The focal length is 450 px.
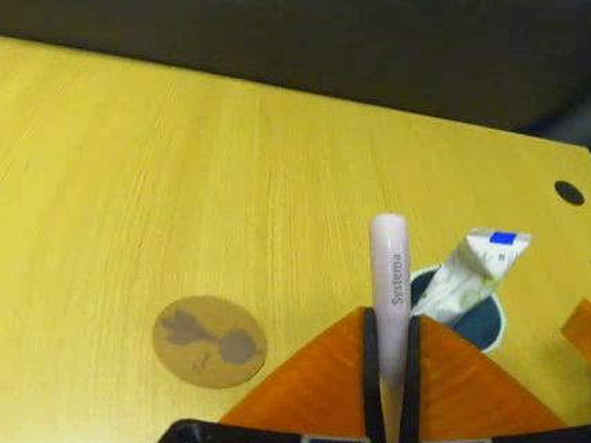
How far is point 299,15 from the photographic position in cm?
46.8

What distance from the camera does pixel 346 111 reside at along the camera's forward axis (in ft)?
1.918

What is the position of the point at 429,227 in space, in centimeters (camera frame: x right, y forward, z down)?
(14.6, 47.3, 1.0)

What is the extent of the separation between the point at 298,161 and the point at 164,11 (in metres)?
0.256

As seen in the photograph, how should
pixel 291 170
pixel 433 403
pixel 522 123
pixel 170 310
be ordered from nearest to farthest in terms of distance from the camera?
pixel 433 403 < pixel 170 310 < pixel 291 170 < pixel 522 123

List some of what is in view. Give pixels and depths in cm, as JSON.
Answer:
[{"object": "toothbrush", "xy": [388, 280], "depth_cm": 14.1}]

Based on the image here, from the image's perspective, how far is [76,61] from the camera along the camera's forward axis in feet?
1.605

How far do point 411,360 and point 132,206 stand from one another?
0.332m

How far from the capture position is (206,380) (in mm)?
308

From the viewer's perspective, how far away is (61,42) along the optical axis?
0.471m

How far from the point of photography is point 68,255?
13.29 inches

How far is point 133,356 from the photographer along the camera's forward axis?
0.995ft

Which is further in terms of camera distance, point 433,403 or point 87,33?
point 87,33

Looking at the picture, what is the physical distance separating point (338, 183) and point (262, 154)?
92 millimetres

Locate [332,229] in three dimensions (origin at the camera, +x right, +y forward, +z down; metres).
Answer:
(0.037, 0.441, 0.009)

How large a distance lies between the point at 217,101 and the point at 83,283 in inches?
12.07

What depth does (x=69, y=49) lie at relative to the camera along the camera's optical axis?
1.633 feet

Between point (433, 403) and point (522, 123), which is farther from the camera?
point (522, 123)
